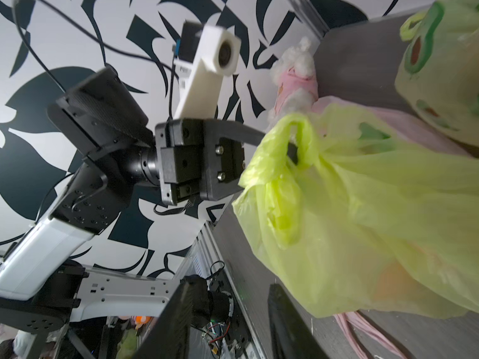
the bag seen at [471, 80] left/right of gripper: Right
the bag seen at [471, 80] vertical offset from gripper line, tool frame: 0.07 meters up
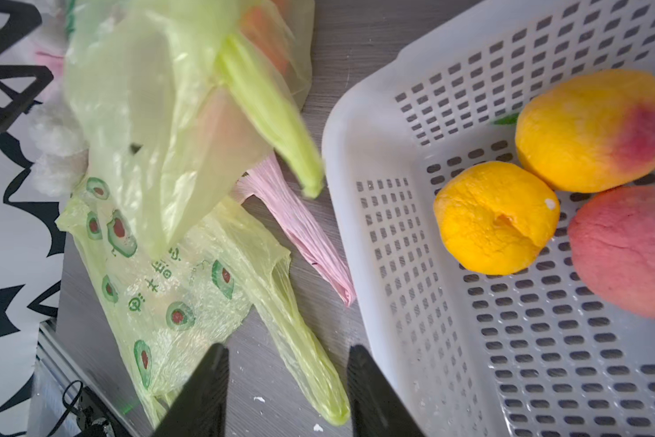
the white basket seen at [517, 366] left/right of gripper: Right
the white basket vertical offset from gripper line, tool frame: 0.12 meters down
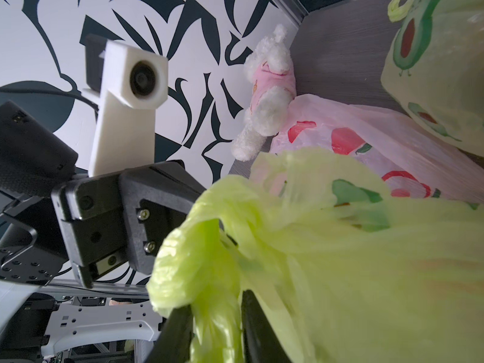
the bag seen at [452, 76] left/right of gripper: Right
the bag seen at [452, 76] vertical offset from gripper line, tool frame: 0.09 meters up
